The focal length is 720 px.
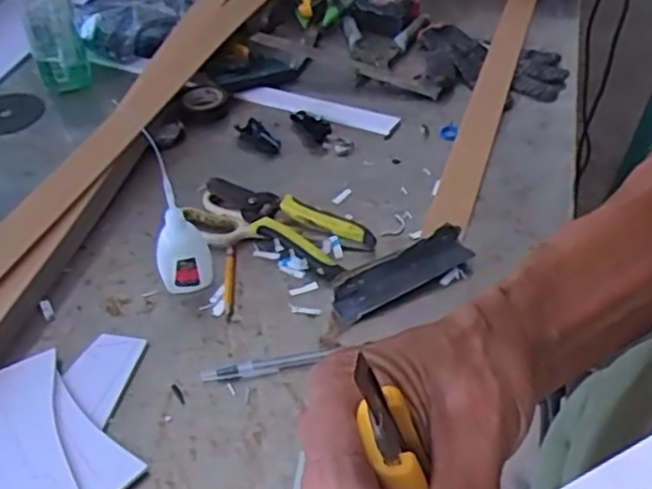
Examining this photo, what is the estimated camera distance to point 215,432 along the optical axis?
523 mm

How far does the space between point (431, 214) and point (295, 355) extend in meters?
0.210

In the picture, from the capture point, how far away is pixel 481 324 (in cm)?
26.4

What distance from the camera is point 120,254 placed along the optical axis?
67.1 cm

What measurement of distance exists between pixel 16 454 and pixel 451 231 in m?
0.388

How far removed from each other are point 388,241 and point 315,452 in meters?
0.466

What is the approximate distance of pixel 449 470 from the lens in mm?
223

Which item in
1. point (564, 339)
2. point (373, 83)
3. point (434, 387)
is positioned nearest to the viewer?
point (434, 387)

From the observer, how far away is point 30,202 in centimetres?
63.4

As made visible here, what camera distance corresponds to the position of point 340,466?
0.203 m

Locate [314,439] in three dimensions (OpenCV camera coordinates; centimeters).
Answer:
(-0.3, 5.7, 21.0)

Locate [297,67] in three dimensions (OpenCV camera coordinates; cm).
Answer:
(-3.6, -22.4, 91.2)

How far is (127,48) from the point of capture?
0.907 m

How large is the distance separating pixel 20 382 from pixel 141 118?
344 mm

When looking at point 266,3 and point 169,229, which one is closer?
point 169,229

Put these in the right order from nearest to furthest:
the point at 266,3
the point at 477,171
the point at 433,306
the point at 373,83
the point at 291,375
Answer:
the point at 291,375
the point at 433,306
the point at 477,171
the point at 373,83
the point at 266,3

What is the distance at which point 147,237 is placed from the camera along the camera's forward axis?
684 mm

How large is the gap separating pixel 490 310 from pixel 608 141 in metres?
1.900

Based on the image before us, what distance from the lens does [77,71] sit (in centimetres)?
86.2

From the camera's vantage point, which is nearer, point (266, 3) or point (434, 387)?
point (434, 387)

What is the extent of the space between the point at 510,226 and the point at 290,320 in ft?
0.768

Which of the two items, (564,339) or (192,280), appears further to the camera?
(192,280)

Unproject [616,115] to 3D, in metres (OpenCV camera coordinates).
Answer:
(0.830, -0.368, 2.058)
